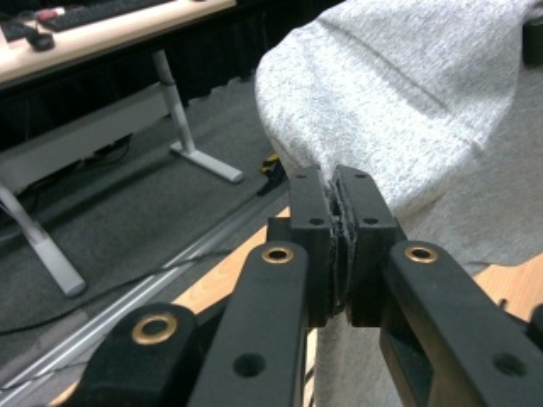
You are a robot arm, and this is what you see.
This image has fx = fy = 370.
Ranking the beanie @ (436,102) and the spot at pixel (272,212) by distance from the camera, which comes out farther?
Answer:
The spot at pixel (272,212).
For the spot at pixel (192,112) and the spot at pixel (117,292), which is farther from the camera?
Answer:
The spot at pixel (192,112).
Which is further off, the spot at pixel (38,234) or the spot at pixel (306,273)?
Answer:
The spot at pixel (38,234).
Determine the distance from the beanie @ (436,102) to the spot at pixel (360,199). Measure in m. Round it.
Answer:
Around 0.1 metres.
